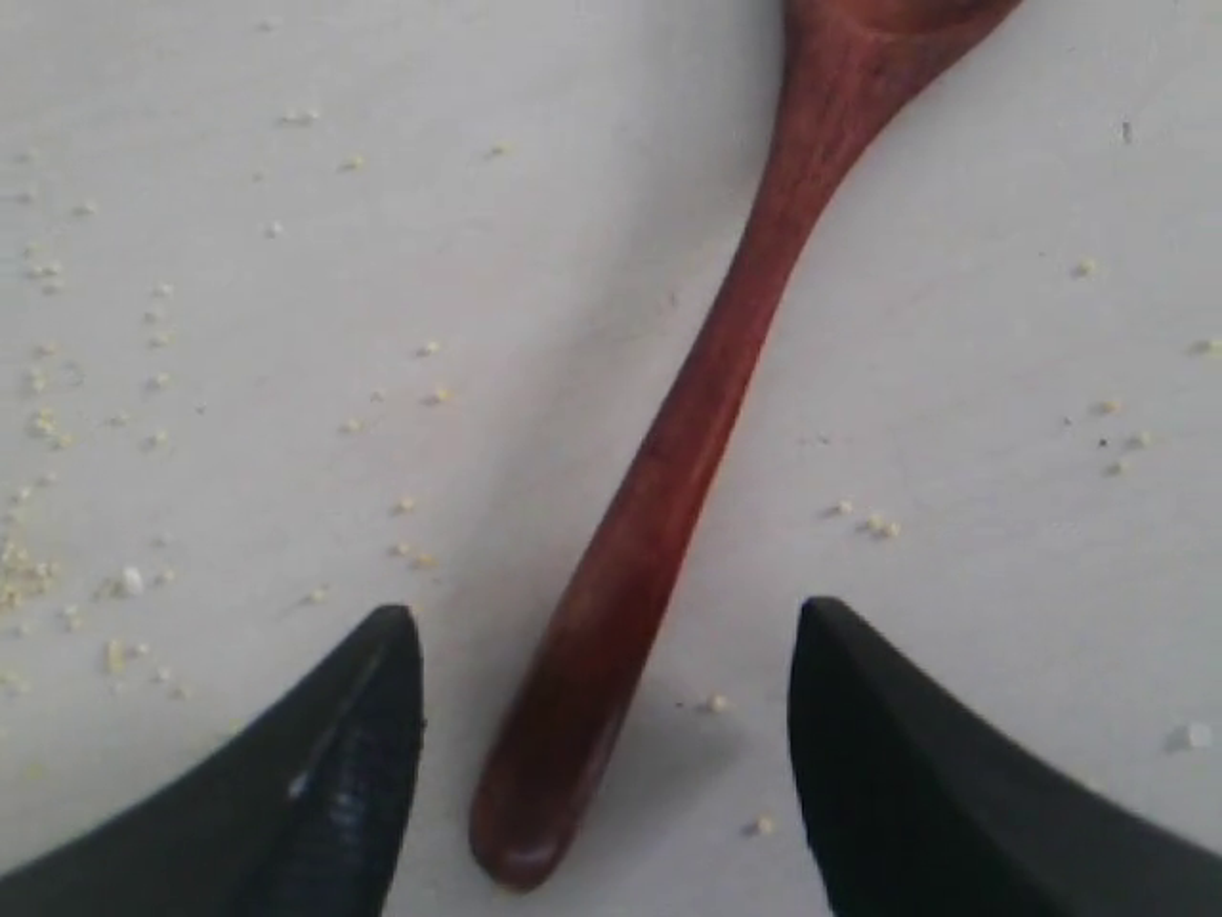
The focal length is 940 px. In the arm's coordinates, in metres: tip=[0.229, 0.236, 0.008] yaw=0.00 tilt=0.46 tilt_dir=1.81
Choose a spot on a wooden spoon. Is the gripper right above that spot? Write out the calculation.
Wooden spoon: at (736, 344)
Where the gripper would land: (610, 655)
Gap right in the picture ≈ 0.017 m
Gap up in the picture ≈ 0.044 m
Picture right, in the arm's axes = (cos(yaw), sin(yaw)) = (cos(0.00), sin(0.00)) = (1.000, 0.000)
Picture up, in the arm's axes = (-sin(yaw), cos(yaw)) = (0.000, 1.000)
Move = gap right * picture right + gap up * picture up = 0.017 * (1.000, 0.000) + 0.044 * (0.000, 1.000) = (0.017, 0.044) m
Goal = tip + move = (0.229, 0.236) + (0.017, 0.044) = (0.246, 0.280) m
Distance to move = sqrt(0.017^2 + 0.044^2) = 0.047 m
Lined up (within 0.02 m)? 0.047 >= 0.02, so no
